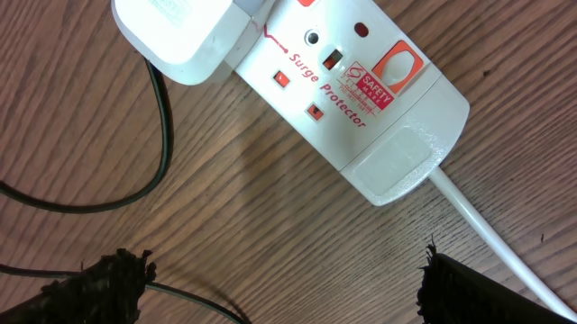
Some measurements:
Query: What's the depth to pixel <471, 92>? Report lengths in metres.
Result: 0.149
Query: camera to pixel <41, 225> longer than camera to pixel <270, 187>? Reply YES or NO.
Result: YES
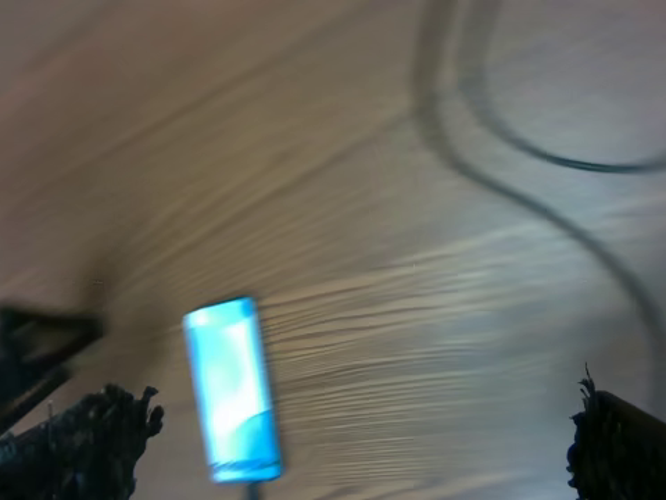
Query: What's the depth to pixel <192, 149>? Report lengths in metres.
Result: 0.458
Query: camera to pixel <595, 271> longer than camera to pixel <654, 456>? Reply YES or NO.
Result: YES
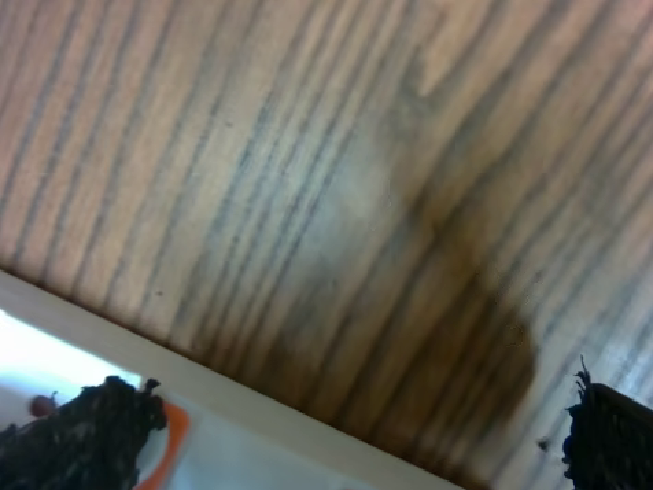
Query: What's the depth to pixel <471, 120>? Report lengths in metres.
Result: 0.106
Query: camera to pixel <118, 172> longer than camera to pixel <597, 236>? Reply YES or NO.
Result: YES
